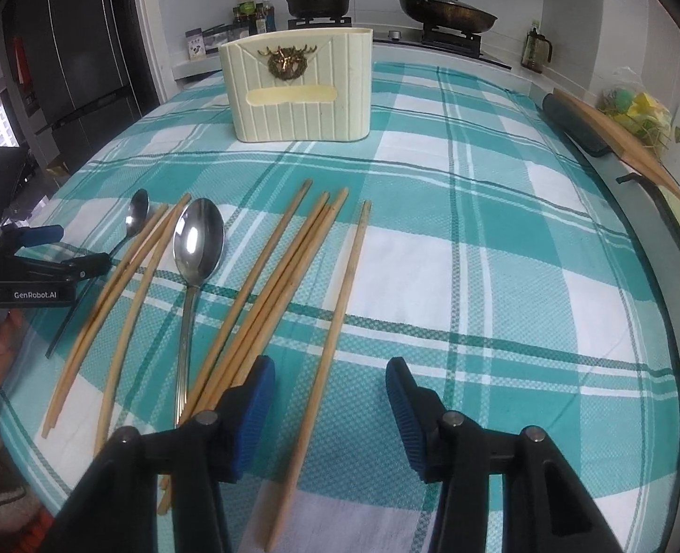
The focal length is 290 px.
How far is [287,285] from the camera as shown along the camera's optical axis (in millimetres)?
169

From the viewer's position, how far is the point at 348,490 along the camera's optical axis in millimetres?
104

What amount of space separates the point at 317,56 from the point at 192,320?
24.8 centimetres

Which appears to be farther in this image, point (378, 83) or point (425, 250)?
point (378, 83)

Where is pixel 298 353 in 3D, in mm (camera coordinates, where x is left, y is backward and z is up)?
(21, -147, -41)

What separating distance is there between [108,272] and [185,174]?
136 mm

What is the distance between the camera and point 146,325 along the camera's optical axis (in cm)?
15.4

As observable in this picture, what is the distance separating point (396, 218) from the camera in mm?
211

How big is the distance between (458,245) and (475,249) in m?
0.013

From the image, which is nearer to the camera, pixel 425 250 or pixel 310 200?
pixel 425 250

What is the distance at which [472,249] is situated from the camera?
0.192 meters

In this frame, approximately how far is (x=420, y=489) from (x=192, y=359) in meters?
0.137

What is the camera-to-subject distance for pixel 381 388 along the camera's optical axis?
0.445ft

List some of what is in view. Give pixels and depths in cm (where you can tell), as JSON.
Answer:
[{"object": "pan", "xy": [446, 12]}, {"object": "cutting board", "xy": [615, 134]}, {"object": "single chopstick", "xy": [347, 284], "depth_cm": 17.4}, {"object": "cream utensil holder", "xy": [300, 87], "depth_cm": 23.9}, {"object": "spoon", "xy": [198, 242], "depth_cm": 17.3}, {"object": "black fridge", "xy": [81, 55]}]

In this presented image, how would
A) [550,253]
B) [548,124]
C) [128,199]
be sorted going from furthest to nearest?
[548,124] > [128,199] > [550,253]

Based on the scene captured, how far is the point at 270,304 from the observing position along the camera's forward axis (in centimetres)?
16.2

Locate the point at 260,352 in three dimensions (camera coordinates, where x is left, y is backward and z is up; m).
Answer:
(0.042, -0.143, -0.040)

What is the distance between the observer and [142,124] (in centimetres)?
41.0
